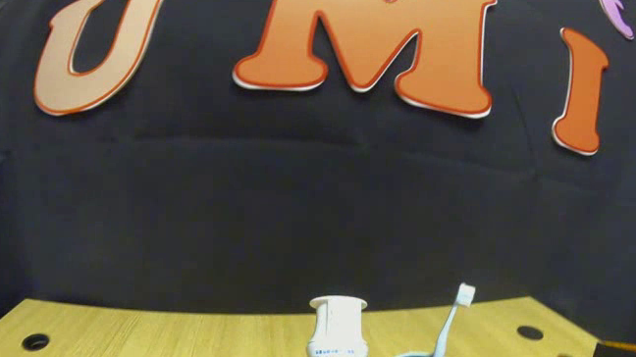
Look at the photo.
range to point (375, 333):
48.1 centimeters
point (506, 290) camera range:
58.1 centimeters
depth to point (379, 60):
45.9 centimeters
point (409, 167) camera distance:
48.5 centimeters
